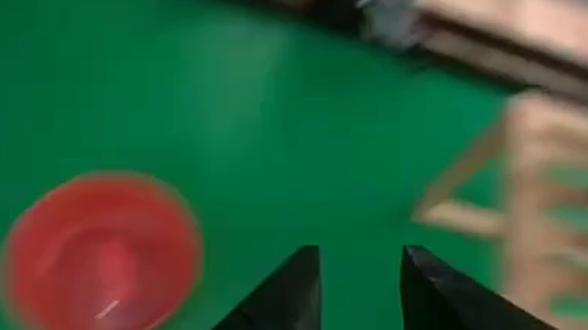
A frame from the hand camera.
Q1. Do you think the surface at (263, 136) or the surface at (435, 312) is closer to the camera?
A. the surface at (435, 312) B. the surface at (263, 136)
A1. A

Q2. the surface at (364, 96) further than 100 centimetres from cam
A. No B. Yes
A2. A

Q3. Which is the more faraway one, the surface at (209, 156) or the surface at (40, 210)?
A. the surface at (40, 210) B. the surface at (209, 156)
A3. B

